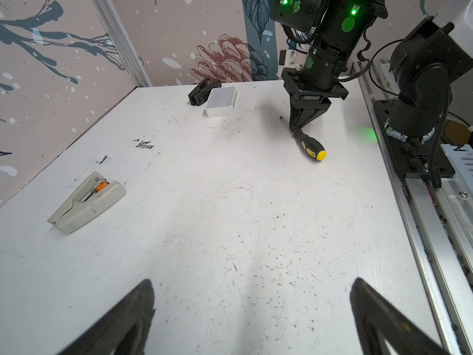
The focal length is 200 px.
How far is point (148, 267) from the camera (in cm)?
26.8
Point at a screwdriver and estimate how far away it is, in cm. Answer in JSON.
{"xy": [311, 145], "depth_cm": 34.6}
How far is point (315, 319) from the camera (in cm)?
20.4
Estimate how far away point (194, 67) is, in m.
0.688
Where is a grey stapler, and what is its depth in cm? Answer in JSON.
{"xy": [96, 194], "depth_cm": 33.5}
